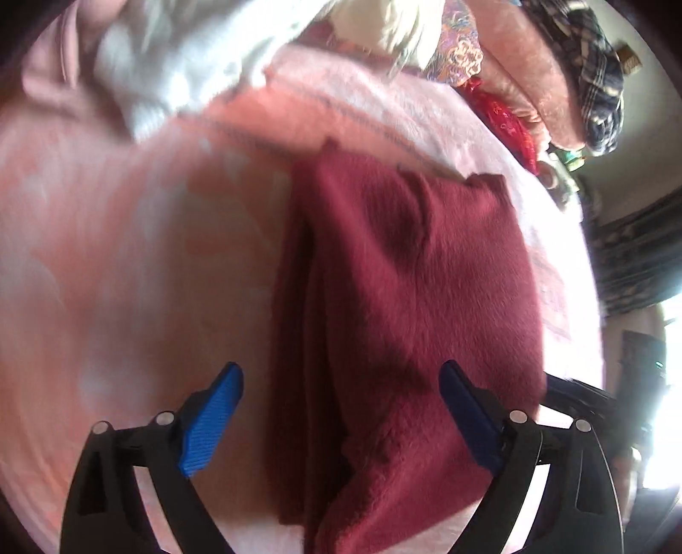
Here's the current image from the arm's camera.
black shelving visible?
Nope.
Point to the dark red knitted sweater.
column 405, row 277
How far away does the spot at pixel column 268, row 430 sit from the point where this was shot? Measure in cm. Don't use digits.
Thirteen centimetres.
